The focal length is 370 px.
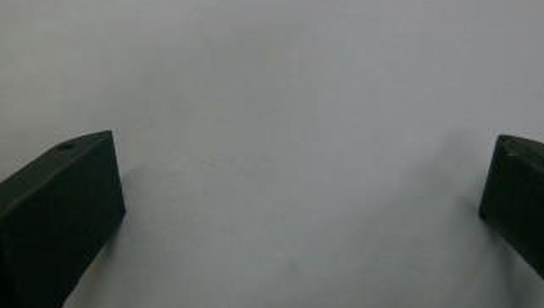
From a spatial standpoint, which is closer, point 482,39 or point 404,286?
point 404,286

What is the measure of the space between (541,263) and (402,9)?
0.091m

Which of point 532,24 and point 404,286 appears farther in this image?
point 532,24

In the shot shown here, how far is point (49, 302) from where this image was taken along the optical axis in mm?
62

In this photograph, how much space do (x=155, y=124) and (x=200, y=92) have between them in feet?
0.054

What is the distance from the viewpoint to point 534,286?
0.088 metres

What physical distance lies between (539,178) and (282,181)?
5.7cm

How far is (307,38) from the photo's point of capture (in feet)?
0.392

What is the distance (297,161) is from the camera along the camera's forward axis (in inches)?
3.99

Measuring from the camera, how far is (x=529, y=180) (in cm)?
6.8

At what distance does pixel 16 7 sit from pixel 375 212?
132 millimetres

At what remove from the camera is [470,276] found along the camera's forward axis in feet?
0.292

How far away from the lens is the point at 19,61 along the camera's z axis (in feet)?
0.374

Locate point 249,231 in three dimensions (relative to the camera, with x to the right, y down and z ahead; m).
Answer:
(-0.006, 0.020, 0.093)

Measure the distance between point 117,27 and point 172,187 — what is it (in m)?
0.059

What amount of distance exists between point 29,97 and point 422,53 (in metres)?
0.122

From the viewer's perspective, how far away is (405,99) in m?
0.110

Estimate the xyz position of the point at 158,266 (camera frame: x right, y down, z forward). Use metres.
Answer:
(-0.028, 0.027, 0.090)

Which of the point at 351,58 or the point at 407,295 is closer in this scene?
the point at 407,295

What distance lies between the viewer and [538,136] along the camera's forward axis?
0.106m

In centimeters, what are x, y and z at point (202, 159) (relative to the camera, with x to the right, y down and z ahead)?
(-1.9, 0.2, 10.1)
